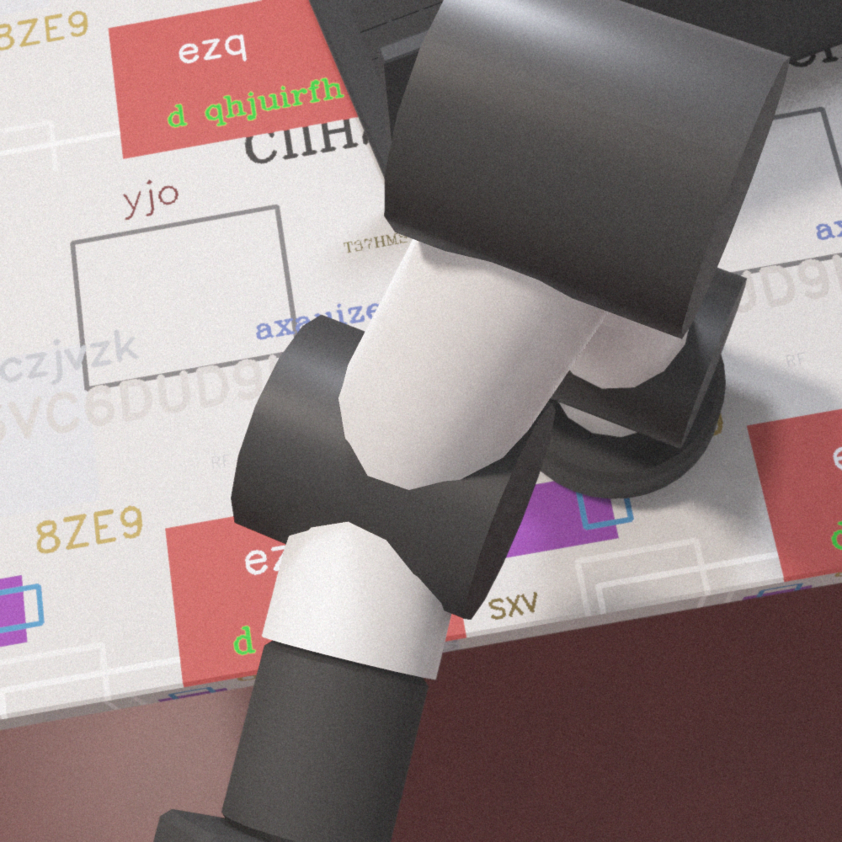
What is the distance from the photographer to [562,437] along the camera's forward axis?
797 millimetres

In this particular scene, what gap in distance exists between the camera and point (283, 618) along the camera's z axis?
558 mm

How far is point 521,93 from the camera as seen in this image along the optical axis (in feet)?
1.402

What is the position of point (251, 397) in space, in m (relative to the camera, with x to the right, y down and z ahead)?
(-0.089, -0.013, 0.853)

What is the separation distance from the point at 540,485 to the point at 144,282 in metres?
0.242

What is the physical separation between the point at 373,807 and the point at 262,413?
13.8 centimetres

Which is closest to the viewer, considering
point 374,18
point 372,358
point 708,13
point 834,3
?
point 372,358

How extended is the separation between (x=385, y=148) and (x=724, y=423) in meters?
0.235

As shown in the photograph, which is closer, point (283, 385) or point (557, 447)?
point (283, 385)

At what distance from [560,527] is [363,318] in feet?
0.506

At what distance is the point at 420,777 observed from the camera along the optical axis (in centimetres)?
151.3

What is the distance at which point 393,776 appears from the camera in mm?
555

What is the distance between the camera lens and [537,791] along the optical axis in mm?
1502

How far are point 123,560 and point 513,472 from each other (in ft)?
1.131

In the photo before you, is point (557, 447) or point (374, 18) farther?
point (374, 18)

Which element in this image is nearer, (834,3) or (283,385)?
(283,385)

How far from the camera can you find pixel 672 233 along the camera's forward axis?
16.68 inches

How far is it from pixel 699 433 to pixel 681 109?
388 millimetres

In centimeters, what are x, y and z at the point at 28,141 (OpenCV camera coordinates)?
(-22.0, -15.7, 91.2)

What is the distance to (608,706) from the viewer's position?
59.95 inches

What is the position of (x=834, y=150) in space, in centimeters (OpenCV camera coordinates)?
(22.3, -14.6, 87.6)

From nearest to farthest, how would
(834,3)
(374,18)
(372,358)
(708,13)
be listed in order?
(372,358) < (708,13) < (834,3) < (374,18)

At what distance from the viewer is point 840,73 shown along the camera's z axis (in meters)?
0.891
